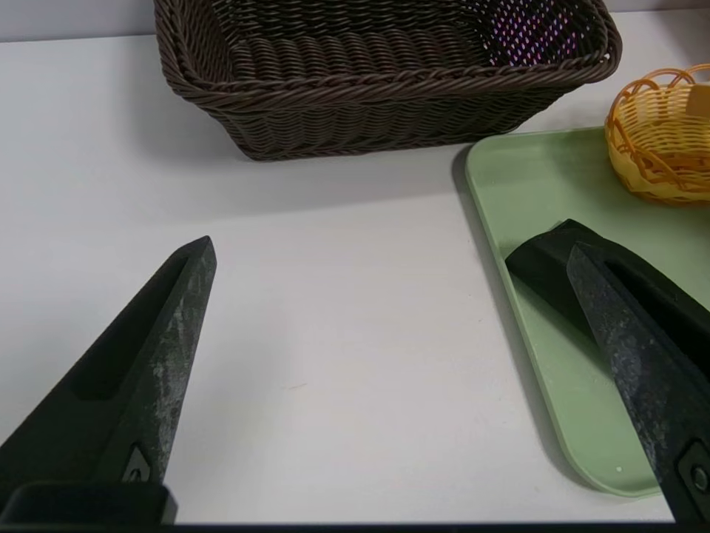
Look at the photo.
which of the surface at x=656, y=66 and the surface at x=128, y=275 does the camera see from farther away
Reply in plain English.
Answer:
Of the surface at x=656, y=66 and the surface at x=128, y=275, the more remote from the camera is the surface at x=656, y=66.
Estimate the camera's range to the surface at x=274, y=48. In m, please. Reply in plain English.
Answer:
Along the camera's viewing axis, the surface at x=274, y=48 is 0.421 m out.
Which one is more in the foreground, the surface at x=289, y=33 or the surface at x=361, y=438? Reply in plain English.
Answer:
Between the surface at x=289, y=33 and the surface at x=361, y=438, the one closer to the camera is the surface at x=361, y=438.
